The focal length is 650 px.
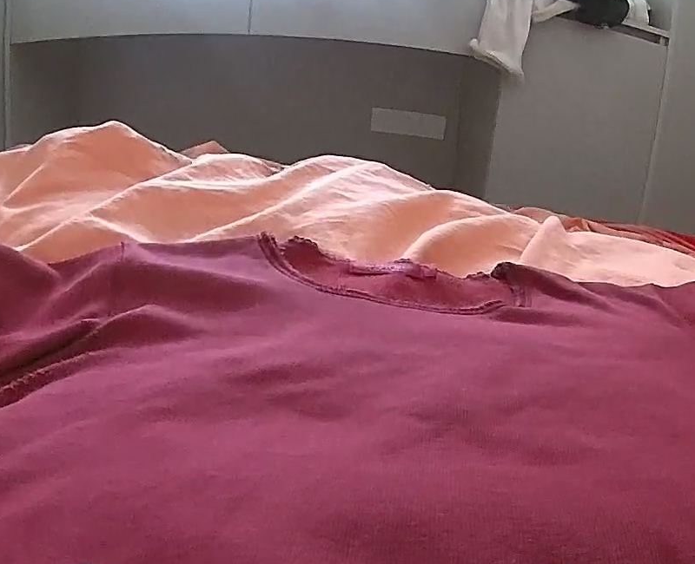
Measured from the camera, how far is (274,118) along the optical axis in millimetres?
2229

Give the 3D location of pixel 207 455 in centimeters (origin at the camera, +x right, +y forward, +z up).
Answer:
(-4.9, 21.6, -6.0)

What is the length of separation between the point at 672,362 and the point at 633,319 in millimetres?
65

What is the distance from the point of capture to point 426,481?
19.3 centimetres

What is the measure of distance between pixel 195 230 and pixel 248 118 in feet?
5.984

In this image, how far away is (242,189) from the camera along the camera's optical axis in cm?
56.6

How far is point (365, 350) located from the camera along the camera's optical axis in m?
0.310

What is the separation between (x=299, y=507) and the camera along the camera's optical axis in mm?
178

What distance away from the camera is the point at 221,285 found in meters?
0.380

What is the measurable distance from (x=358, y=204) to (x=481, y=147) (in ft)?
4.688

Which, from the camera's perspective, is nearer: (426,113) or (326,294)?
(326,294)

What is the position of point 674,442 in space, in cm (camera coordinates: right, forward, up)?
(12.9, 22.6, -5.7)

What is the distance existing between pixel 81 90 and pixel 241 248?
2008 mm

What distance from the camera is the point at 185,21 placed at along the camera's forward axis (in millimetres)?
1642

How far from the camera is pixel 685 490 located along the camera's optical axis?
0.188m

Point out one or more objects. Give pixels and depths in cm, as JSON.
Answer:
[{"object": "red shirt", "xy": [358, 446], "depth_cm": 22.0}, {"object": "bed", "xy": [160, 193], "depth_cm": 52.6}]

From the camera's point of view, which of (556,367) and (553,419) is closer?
(553,419)

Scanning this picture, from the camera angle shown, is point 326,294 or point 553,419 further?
point 326,294
